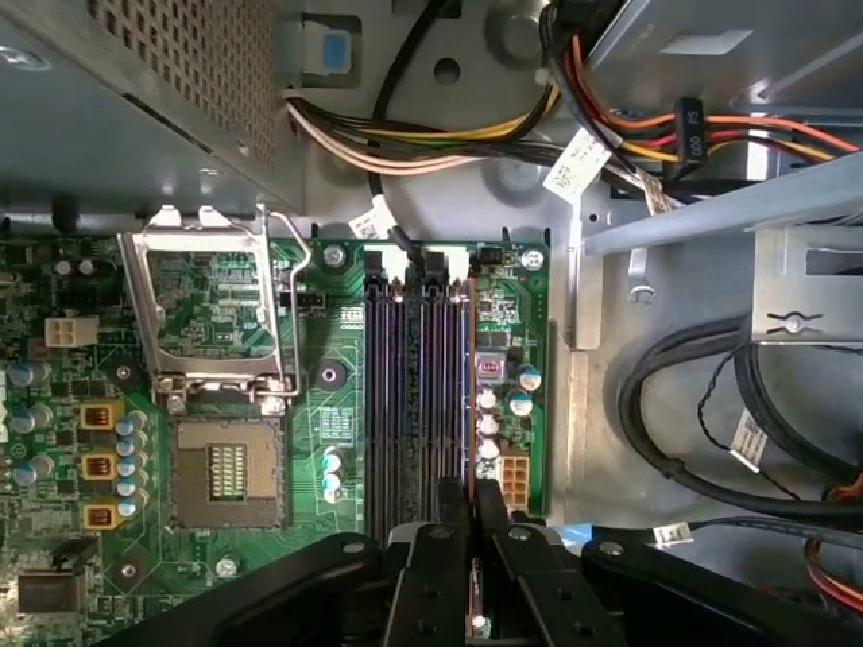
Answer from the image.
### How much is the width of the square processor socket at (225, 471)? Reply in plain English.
The physical width of the square processor socket at (225, 471) comes out to 0.040 m.

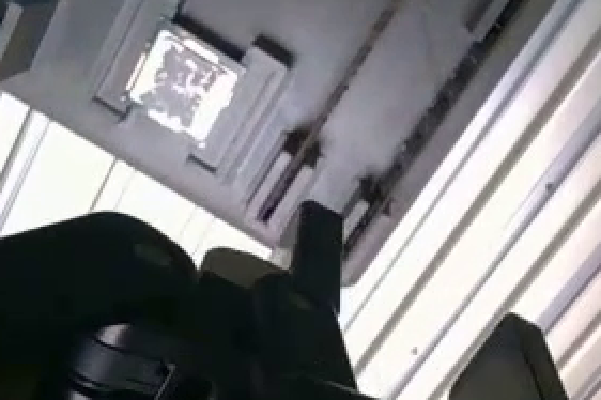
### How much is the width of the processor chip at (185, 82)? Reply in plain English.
The physical width of the processor chip at (185, 82) comes out to 0.037 m.

